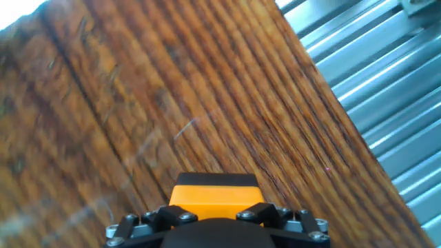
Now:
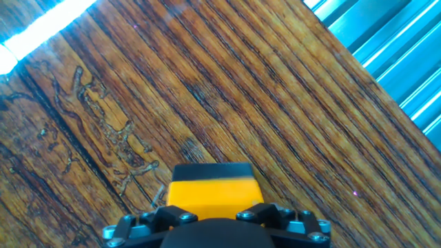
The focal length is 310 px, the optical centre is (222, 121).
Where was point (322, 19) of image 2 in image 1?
[280, 7]
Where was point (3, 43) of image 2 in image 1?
out of view
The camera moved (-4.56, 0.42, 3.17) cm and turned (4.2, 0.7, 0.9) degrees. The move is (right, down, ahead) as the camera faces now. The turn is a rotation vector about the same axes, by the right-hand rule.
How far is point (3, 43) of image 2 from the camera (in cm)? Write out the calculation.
Match in image 1: out of view, so can't triangulate
Depth by eye ~ 32.2 cm
